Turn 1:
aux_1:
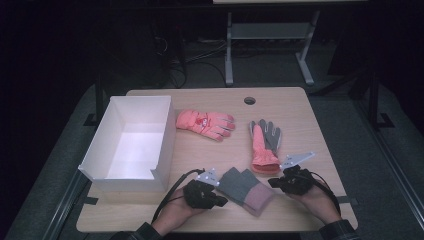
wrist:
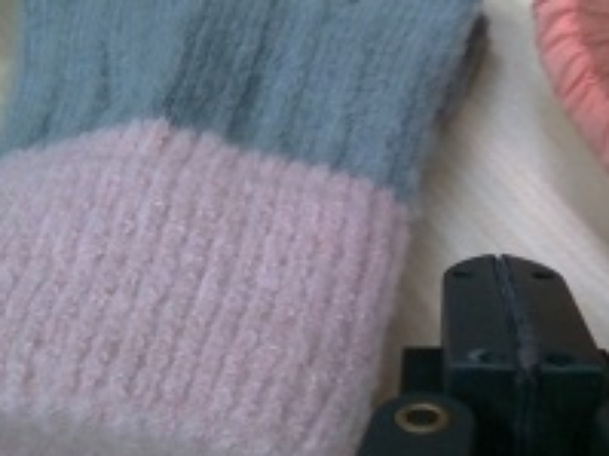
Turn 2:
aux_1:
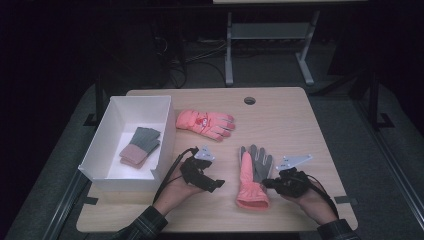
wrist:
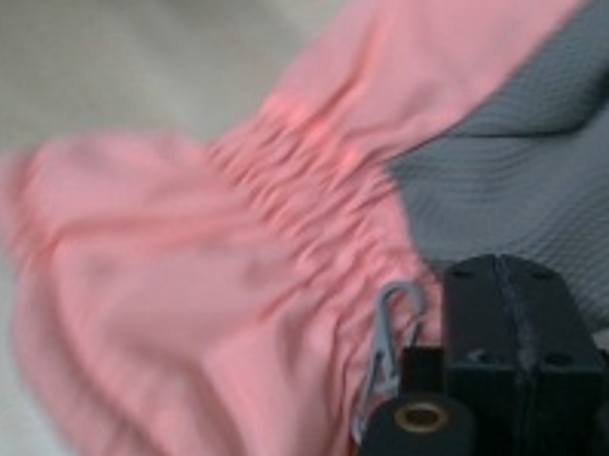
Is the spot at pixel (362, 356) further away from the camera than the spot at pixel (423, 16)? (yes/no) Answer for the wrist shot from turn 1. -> no
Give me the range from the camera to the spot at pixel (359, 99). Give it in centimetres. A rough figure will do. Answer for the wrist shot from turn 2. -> 18 cm
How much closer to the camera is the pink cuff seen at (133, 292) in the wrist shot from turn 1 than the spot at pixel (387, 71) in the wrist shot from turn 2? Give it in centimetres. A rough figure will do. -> 5 cm
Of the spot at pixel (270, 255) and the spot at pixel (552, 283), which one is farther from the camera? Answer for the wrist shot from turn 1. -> the spot at pixel (270, 255)
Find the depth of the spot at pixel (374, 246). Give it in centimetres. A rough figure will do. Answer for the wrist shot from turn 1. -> 12 cm
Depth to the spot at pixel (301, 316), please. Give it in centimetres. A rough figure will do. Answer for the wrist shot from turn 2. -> 15 cm
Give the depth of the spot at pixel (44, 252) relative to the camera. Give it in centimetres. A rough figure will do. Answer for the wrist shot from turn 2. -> 18 cm
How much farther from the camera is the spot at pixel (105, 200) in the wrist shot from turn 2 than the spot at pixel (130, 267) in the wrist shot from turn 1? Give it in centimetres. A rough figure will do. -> 6 cm
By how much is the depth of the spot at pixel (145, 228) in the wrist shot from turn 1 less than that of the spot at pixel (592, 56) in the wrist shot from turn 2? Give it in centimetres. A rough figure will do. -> 3 cm
